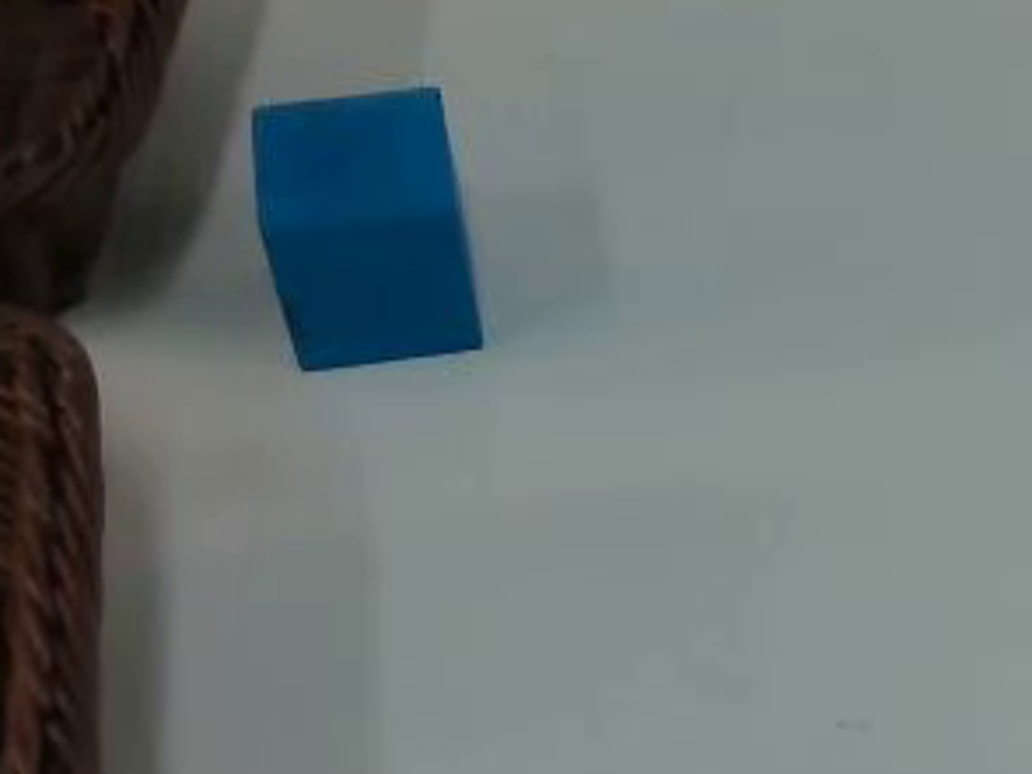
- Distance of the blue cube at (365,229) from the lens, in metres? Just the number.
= 0.530
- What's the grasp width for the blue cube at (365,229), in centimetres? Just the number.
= 4.8
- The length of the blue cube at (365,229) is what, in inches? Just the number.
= 2.7
